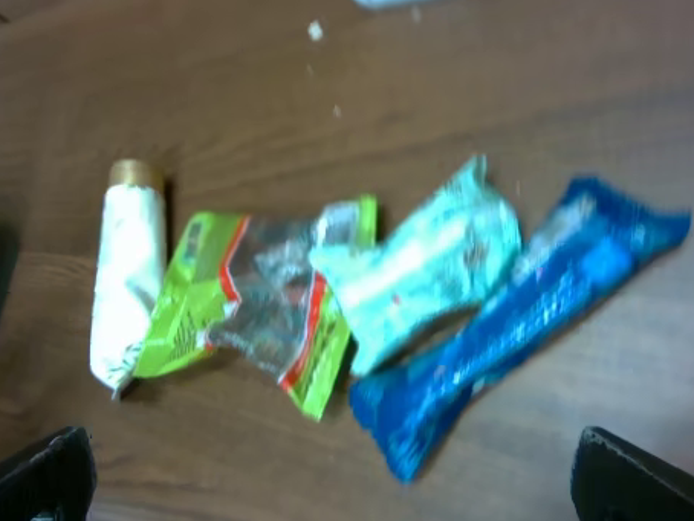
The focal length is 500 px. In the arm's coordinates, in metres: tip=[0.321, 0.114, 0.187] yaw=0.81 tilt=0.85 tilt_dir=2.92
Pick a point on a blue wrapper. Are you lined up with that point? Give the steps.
Blue wrapper: at (601, 236)
Where the gripper would land if it went straight down: (521, 425)
Gap right in the image ≈ 0.050 m
Gap up in the image ≈ 0.087 m
Image right, in the arm's axes = (cos(yaw), sin(yaw)) = (cos(0.81), sin(0.81)) = (0.689, 0.724)
Image up, in the arm's axes = (-sin(yaw), cos(yaw)) = (-0.724, 0.689)
Move = gap right × image right + gap up × image up = 0.050 × (0.689, 0.724) + 0.087 × (-0.724, 0.689) = (-0.029, 0.096) m
Target = tip + move = (0.321, 0.114) + (-0.029, 0.096) = (0.292, 0.210) m
Distance to move = √((-0.029)² + 0.096²) = 0.100 m
Lined up (within 0.02 m)? 0.100 ≥ 0.02, so no
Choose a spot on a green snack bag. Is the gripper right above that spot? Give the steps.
Green snack bag: at (245, 298)
Where the gripper would land if it went straight down: (521, 425)
Gap right in the image ≈ -0.176 m
Gap up in the image ≈ 0.082 m
Image right, in the arm's axes = (cos(yaw), sin(yaw)) = (cos(0.81), sin(0.81)) = (0.689, 0.724)
Image up, in the arm's axes = (-sin(yaw), cos(yaw)) = (-0.724, 0.689)
Move = gap right × image right + gap up × image up = -0.176 × (0.689, 0.724) + 0.082 × (-0.724, 0.689) = (-0.181, -0.071) m
Target = tip + move = (0.321, 0.114) + (-0.181, -0.071) = (0.140, 0.043) m
Distance to move = √((-0.181)² + (-0.071)²) = 0.194 m
Lined up (within 0.02 m)? 0.194 ≥ 0.02, so no
